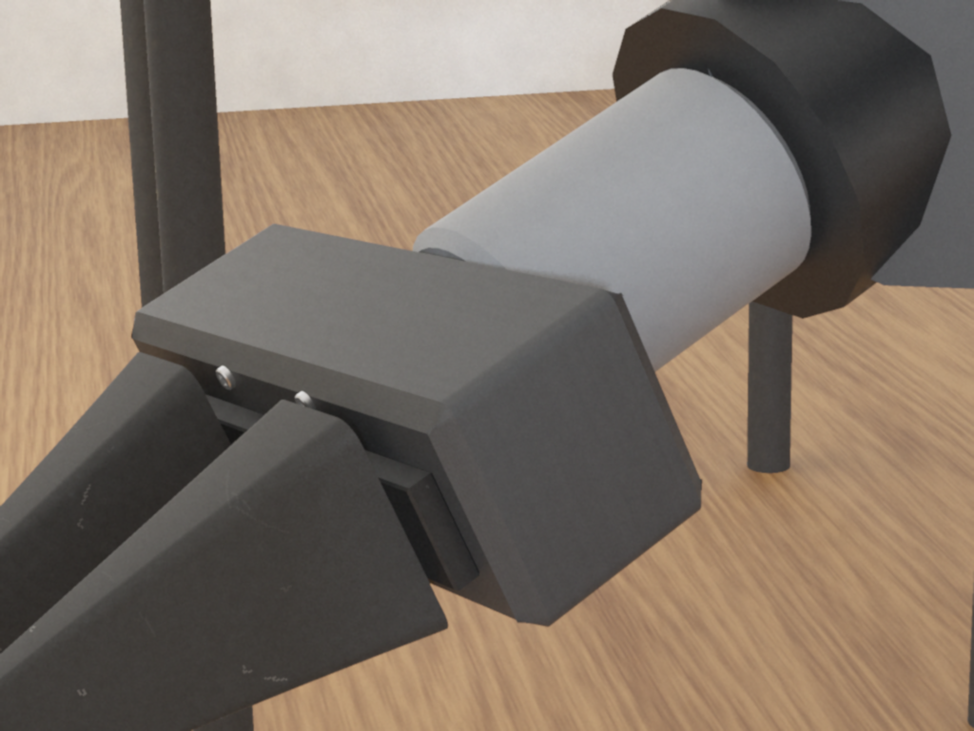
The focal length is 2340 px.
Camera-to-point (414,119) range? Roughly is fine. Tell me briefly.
2600 millimeters.

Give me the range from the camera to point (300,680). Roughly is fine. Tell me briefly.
Roughly 429 millimeters from the viewpoint.

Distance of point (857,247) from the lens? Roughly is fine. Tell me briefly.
The camera is 495 millimeters from point (857,247).

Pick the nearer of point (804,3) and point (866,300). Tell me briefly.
It looks like point (804,3) is nearer.

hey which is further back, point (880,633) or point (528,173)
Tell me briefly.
My answer is point (880,633).

